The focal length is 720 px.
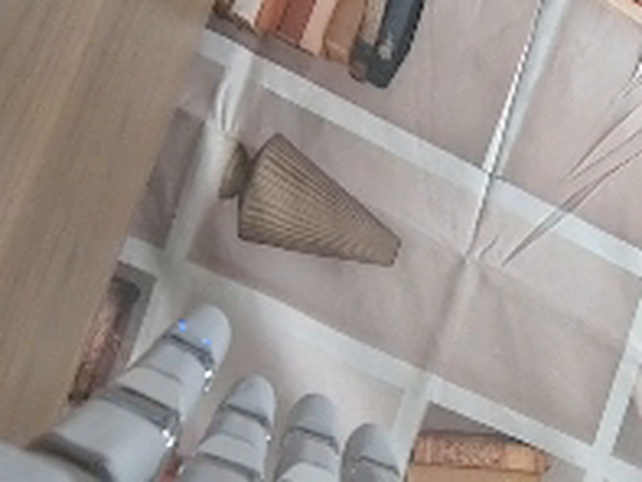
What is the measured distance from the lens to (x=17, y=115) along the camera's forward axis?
1.051ft

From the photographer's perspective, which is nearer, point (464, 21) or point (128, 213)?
point (128, 213)

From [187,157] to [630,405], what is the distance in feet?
1.25

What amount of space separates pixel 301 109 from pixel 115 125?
6.50 inches

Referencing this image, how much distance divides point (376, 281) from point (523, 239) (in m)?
0.12

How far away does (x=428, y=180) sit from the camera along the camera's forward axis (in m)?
0.56

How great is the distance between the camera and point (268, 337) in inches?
21.12

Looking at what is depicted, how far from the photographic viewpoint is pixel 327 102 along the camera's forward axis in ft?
1.86

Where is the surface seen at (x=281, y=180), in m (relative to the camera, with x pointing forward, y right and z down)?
(0.556, -0.025, -0.038)

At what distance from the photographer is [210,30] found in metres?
0.57

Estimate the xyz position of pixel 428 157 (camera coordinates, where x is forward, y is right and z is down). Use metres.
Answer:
(0.564, 0.085, -0.056)

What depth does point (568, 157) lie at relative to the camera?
22.37 inches

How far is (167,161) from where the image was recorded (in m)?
0.55

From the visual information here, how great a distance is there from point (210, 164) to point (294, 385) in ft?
0.53

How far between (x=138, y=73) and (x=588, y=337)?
361 millimetres

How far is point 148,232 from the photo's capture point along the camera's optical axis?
1.788 ft

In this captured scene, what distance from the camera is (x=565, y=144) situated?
56.9 centimetres

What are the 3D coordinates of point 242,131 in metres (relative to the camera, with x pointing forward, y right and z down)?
(0.560, -0.053, -0.069)

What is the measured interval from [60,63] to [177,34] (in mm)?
162
